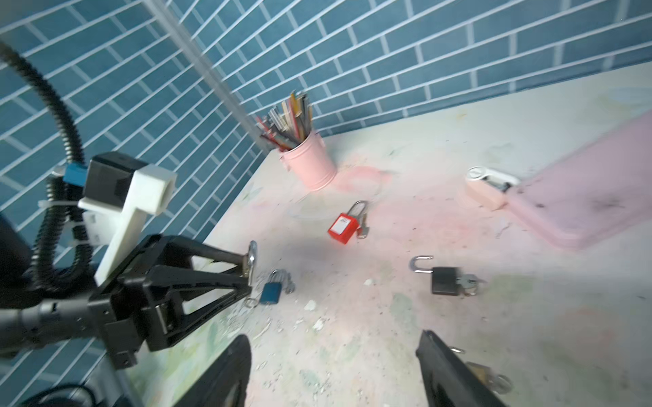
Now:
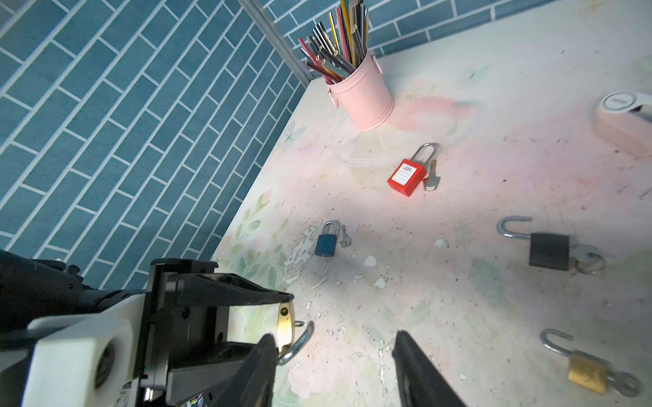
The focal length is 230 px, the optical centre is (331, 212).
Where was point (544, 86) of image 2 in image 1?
[436, 162]
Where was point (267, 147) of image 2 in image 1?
[224, 205]
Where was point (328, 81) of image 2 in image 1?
[281, 150]
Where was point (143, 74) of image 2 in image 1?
[105, 133]
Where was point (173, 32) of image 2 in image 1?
[144, 102]
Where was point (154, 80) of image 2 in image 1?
[116, 138]
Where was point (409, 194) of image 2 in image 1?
[345, 242]
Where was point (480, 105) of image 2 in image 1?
[396, 173]
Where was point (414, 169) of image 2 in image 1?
[348, 221]
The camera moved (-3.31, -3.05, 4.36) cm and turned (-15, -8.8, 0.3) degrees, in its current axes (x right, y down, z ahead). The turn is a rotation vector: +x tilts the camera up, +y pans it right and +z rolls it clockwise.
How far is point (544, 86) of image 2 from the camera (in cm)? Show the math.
In image 1: (436, 162)
Lens distortion: small
Corrected for the turn = (436, 162) rotated by (15, 8.8, -0.3) degrees = (496, 84)
Parallax in x = 496 - 544 = -48 px
Pixels from centre = 496 - 331 = 165 px
Depth = (focal length · move right - pixels from centre · move ahead) / parallax = (230 · (-3.31) - 165 · 4.36) / (-48) = (-761.3 - 719.4) / (-48) = -1480.7 / (-48) = 30.8 cm
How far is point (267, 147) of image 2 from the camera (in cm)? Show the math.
In image 1: (224, 205)
Lens distortion: small
Corrected for the turn = (224, 205) rotated by (15, 8.8, -0.3) degrees = (261, 145)
Parallax in x = 261 - 267 = -6 px, too small to triangulate
Depth ≈ 78.4 cm
